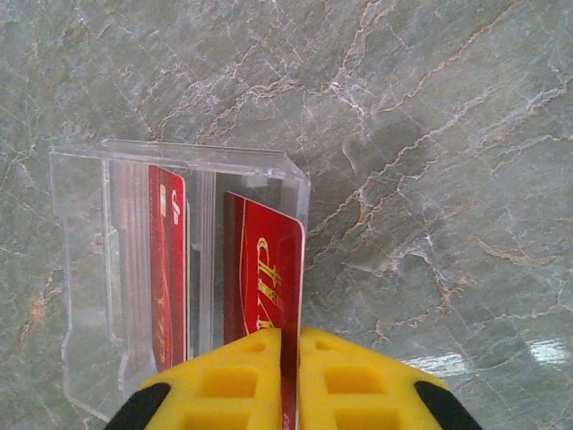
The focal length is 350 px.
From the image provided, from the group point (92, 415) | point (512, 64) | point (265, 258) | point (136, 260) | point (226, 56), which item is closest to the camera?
point (265, 258)

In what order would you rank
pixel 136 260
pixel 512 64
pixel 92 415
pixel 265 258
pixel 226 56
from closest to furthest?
pixel 265 258 < pixel 512 64 < pixel 226 56 < pixel 136 260 < pixel 92 415

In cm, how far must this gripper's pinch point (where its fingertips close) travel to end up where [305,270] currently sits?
6.2

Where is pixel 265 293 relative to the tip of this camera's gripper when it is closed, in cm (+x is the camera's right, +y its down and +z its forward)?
(-0.7, -1.2, 0.5)

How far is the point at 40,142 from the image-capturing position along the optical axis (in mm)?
180

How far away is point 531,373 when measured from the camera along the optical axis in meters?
0.14

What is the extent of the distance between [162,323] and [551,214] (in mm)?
155

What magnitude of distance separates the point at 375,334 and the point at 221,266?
7.3 centimetres

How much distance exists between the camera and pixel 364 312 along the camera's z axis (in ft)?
0.50

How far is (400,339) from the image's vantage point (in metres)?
0.15

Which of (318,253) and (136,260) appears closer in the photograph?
(318,253)

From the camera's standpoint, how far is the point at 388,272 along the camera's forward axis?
14.6 centimetres

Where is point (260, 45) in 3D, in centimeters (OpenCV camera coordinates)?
(-1.2, -6.8, 14.3)

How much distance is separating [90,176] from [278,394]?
15.7 centimetres

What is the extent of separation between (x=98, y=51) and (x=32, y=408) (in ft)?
0.72

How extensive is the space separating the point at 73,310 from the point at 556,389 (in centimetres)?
23.4

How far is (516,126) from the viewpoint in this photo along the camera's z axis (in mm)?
125

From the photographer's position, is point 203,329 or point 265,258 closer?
point 265,258

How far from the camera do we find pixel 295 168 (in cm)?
14.6

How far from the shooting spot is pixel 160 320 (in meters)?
0.14

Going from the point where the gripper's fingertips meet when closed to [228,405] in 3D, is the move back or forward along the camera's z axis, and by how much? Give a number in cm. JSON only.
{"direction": "back", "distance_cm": 3.5}

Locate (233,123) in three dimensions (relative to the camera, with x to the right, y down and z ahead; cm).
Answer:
(-2.5, -3.8, 15.1)

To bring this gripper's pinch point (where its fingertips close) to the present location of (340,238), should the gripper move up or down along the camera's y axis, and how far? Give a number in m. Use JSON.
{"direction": "up", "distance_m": 0.024}

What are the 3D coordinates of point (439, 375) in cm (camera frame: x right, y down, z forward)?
(6.4, 7.0, 14.8)

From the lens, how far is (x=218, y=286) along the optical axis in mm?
154
